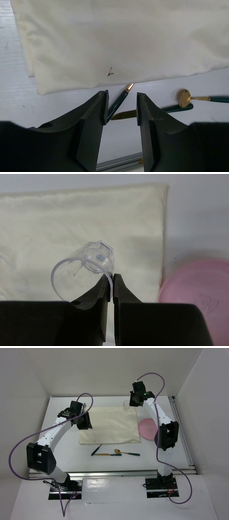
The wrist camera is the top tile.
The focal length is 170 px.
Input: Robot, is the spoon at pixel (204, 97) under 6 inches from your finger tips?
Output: no
